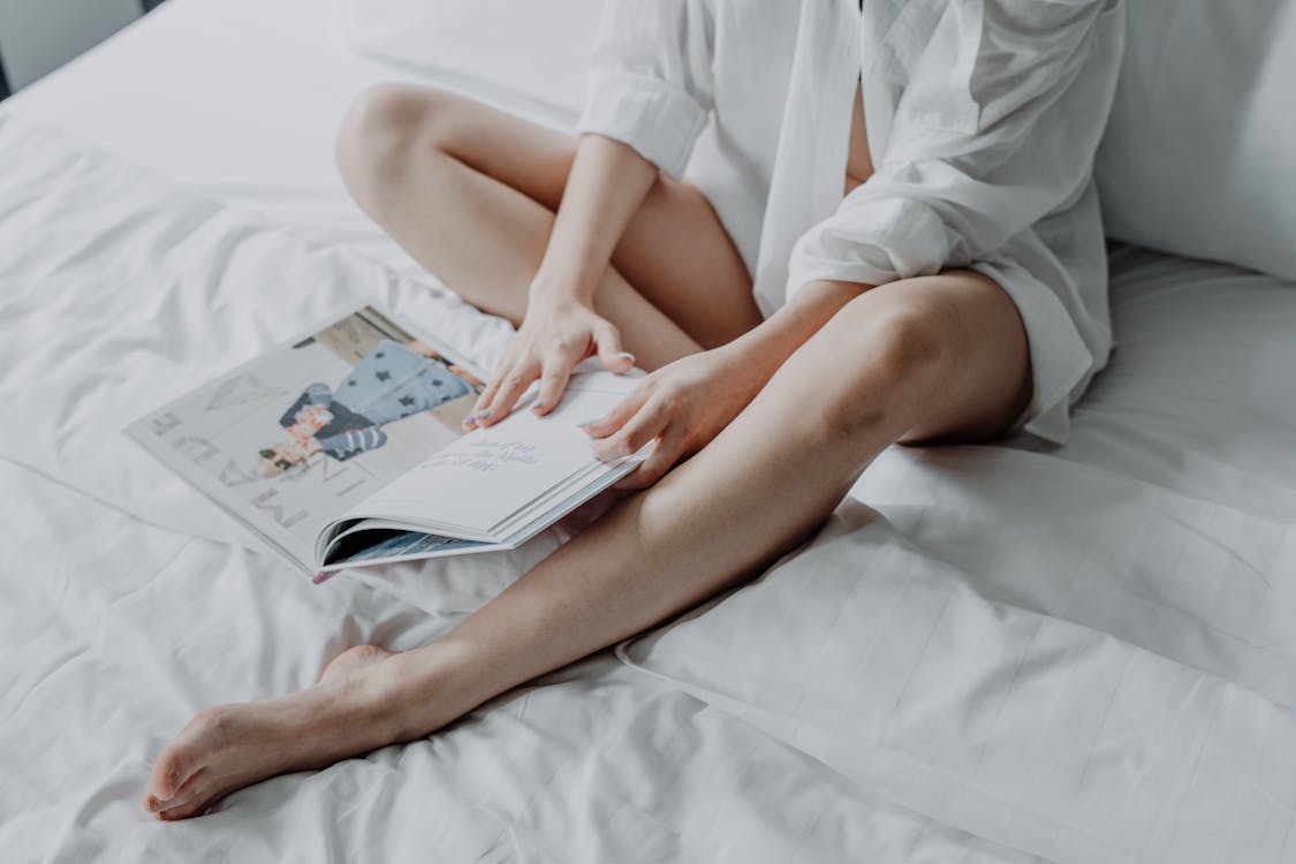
Work out how far the open magazine at (379, 451) is from the camera's viewpoint. [metres] Answer in a sentence.
It's roughly 1.56 meters from the lens.

What's the overall length of the open magazine at (379, 451), in metres? Answer in a sentence.
It measures roughly 0.40 meters.

